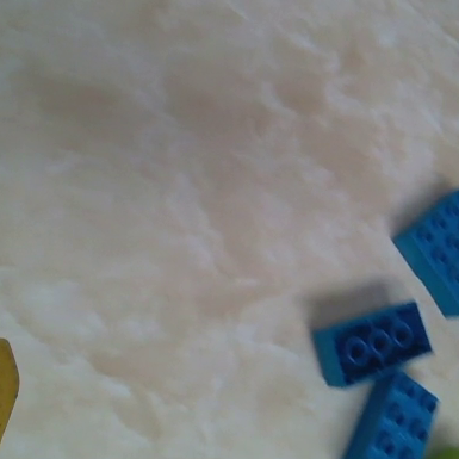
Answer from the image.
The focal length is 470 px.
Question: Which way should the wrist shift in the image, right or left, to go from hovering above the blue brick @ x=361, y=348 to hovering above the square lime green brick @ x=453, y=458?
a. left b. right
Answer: b

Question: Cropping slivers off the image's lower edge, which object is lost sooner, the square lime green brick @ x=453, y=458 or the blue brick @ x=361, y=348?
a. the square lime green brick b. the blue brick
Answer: a

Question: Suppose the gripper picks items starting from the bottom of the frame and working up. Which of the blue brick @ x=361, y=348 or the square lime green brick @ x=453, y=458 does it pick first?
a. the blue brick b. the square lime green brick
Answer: b

